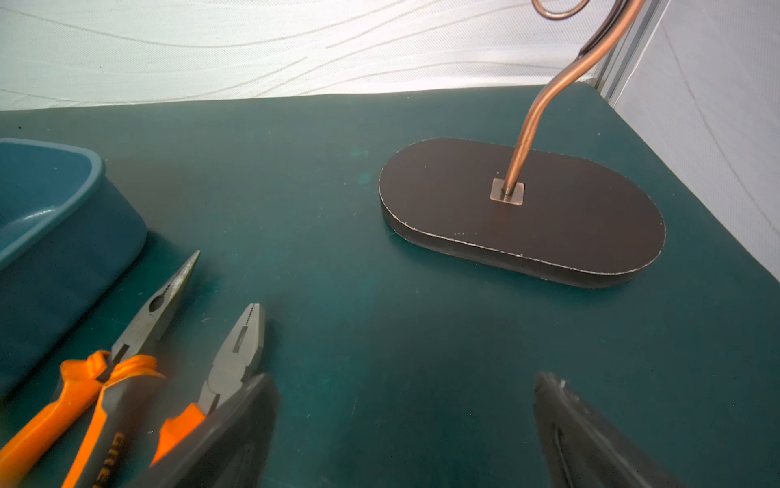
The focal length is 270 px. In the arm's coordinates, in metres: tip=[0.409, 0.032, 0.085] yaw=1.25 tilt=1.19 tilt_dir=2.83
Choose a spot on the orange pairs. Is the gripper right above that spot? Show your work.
Orange pairs: pixel (236, 351)
Spot straight below the gripper: (403, 433)
Error right in the image ≈ -0.100 m
Error up in the image ≈ 0.035 m
Image right, in the arm's axes = (cos(yaw), sin(yaw)) = (cos(1.25), sin(1.25)) = (0.315, 0.949)
Image up, in the arm's axes = (-sin(yaw), cos(yaw)) = (-0.949, 0.315)
Move = error right × image right + error up × image up = -0.100 × (0.315, 0.949) + 0.035 × (-0.949, 0.315) = (-0.065, -0.084) m
Target = tip + move = (0.409, 0.032) + (-0.065, -0.084) = (0.344, -0.052) m
Distance to move = √((-0.065)² + (-0.084)²) = 0.106 m
Lined up (within 0.02 m)? 0.106 ≥ 0.02, so no
